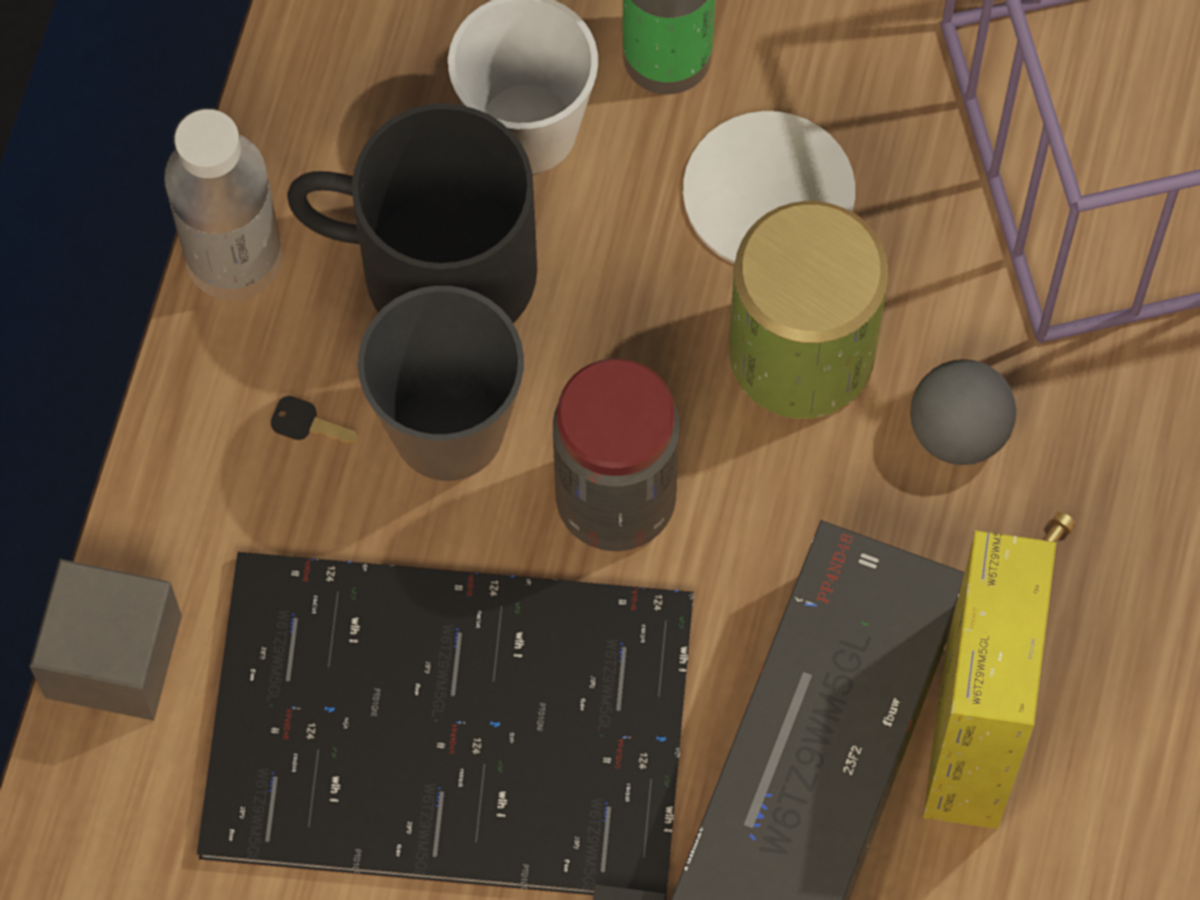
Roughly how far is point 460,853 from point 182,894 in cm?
13.5

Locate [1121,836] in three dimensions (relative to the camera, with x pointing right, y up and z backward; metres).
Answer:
(0.251, -0.186, -1.889)

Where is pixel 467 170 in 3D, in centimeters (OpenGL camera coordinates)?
(-6.7, 14.1, -197.9)

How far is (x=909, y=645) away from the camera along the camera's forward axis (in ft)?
6.07

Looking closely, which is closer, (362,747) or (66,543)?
(362,747)

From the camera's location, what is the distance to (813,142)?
201.5cm

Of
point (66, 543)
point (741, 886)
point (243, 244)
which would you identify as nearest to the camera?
point (741, 886)

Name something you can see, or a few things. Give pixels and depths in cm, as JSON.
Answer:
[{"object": "cup", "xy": [442, 378], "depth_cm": 196.9}, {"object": "box", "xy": [989, 679], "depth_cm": 173.2}]

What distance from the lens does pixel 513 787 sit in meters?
1.89

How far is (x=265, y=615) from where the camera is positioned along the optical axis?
1920 mm

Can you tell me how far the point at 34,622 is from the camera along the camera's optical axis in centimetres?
260.5

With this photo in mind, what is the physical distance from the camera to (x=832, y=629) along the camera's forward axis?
185.1cm

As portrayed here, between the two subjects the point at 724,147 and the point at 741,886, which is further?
the point at 724,147

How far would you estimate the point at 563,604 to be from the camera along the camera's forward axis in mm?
1922

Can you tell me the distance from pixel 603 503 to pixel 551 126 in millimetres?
201

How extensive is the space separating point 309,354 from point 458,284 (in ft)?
0.37

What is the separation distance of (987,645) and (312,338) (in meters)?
0.43

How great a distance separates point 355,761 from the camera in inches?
74.57
